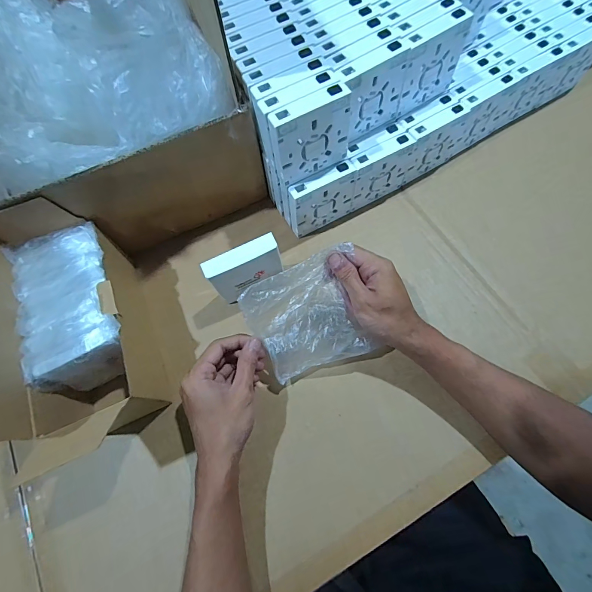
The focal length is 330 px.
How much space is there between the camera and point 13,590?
13.24 inches

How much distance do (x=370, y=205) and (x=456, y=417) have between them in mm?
300

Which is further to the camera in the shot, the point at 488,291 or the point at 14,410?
the point at 488,291

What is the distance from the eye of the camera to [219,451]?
12.18 inches

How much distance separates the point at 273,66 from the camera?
349mm

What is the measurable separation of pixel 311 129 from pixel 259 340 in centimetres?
22.7

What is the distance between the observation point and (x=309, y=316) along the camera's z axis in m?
0.362

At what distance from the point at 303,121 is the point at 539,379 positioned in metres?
0.387

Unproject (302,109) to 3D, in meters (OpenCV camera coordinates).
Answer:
(0.006, -0.182, 0.325)

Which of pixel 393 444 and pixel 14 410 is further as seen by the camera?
pixel 393 444

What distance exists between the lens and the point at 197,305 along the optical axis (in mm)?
439

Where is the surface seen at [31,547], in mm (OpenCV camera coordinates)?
(-276, 263, 349)

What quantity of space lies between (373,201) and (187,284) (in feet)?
0.935

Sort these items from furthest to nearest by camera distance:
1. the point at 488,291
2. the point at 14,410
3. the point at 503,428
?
the point at 488,291
the point at 503,428
the point at 14,410

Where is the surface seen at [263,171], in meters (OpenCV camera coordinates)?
(-0.043, -0.167, 0.449)

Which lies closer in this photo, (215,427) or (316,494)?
(215,427)

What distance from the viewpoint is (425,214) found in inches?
18.79

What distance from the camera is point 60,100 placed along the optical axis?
35.4 centimetres

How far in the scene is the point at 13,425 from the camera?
285 mm

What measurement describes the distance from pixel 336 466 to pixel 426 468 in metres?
0.095

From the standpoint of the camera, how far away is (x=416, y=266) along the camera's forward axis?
44.7 cm

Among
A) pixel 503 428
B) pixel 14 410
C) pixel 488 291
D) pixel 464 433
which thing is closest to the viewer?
pixel 14 410

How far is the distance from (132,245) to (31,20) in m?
0.255
